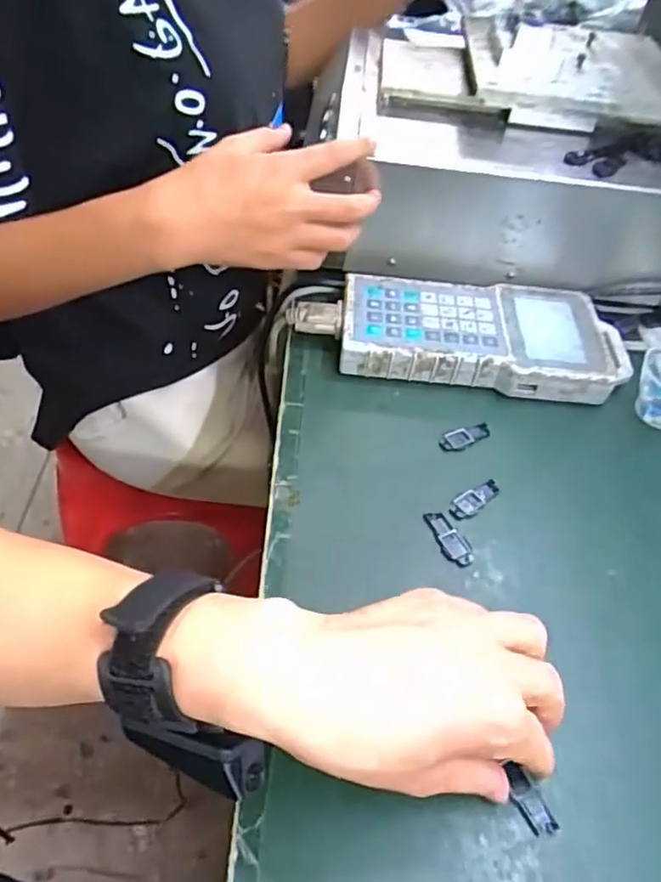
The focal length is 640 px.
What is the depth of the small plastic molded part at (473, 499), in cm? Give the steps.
Edge pixels: (451, 515), (497, 486)
Physical size ~ 3.6 cm
Size in the image = sqrt((497 - 451)**2 + (515 - 486)**2) = 54 px
Distance = focal length * physical size / size in the image = 640 * 3.6 / 54 = 42.7 cm
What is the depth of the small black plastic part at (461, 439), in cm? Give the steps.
Edge pixels: (439, 446), (489, 429)
Physical size ~ 3.8 cm
Size in the image = sqrt((489 - 439)**2 + (446 - 429)**2) = 53 px
Distance = focal length * physical size / size in the image = 640 * 3.8 / 53 = 45.9 cm
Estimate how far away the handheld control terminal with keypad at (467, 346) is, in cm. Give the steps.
Edge pixels: (341, 326), (627, 353)
Physical size ~ 22.8 cm
Size in the image = sqrt((627 - 341)**2 + (353 - 326)**2) = 287 px
Distance = focal length * physical size / size in the image = 640 * 22.8 / 287 = 50.8 cm
